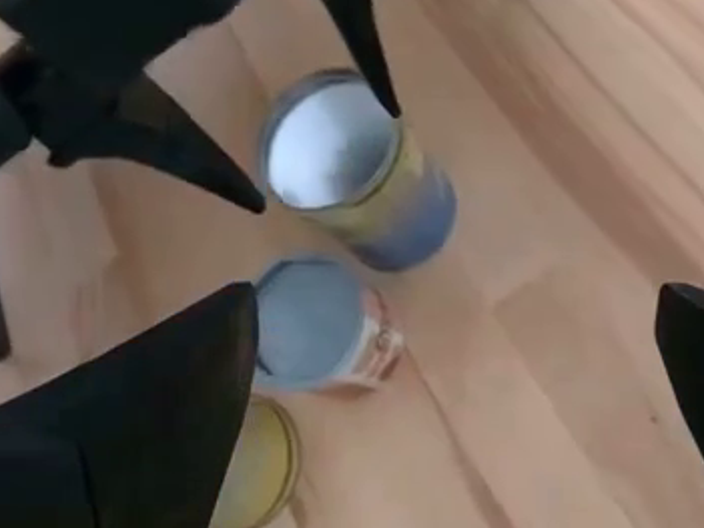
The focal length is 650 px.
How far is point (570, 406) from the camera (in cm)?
29.9
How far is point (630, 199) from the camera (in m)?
0.325
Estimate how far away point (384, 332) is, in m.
0.317
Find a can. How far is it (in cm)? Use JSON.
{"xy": [352, 173], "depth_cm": 27.8}
